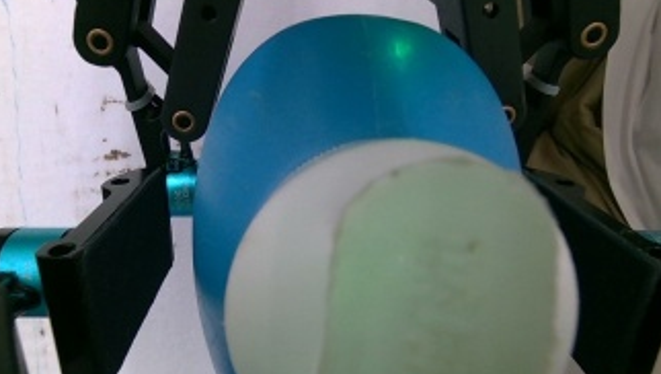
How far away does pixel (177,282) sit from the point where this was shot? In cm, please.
Roughly 28.0 centimetres.
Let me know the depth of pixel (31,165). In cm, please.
Roughly 26.8 centimetres.
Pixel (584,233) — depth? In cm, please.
Roughly 7.7 centimetres.
